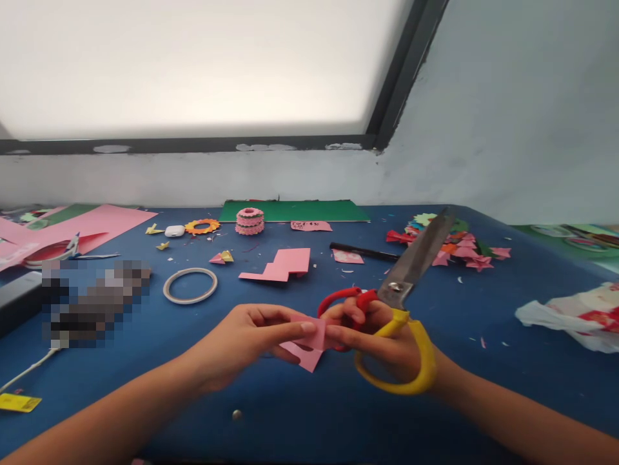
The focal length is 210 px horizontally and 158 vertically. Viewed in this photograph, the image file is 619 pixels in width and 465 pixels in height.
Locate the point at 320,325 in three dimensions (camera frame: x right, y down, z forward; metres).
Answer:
(0.008, 0.110, 0.194)

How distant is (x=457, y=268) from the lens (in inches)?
18.56

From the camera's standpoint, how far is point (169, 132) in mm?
450

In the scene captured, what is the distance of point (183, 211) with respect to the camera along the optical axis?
1.783 feet

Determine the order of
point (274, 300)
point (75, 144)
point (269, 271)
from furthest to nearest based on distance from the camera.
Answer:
1. point (75, 144)
2. point (269, 271)
3. point (274, 300)

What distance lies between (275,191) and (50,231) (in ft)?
1.98

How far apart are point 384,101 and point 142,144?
1.961ft

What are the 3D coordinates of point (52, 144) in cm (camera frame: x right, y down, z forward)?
(-65.2, -30.6, 39.5)

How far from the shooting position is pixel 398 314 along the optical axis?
19.4 cm

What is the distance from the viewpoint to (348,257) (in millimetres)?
453

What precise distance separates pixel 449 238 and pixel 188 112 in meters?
0.67

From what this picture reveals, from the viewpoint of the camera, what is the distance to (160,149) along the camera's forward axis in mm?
465

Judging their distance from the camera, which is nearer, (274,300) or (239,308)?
(239,308)

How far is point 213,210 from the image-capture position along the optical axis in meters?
0.57

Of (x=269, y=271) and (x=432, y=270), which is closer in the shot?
(x=269, y=271)

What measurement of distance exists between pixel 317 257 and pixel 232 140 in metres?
0.43

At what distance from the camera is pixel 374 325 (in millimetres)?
218

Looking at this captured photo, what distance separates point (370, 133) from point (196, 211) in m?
0.54

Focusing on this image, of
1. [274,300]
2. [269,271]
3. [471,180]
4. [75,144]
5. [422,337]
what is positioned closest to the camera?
[422,337]

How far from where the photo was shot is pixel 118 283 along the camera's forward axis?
0.28 meters

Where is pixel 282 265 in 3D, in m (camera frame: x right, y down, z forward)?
(-0.050, 0.079, 0.380)

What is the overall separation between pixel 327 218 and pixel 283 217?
0.12 metres

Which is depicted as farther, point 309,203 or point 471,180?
point 471,180
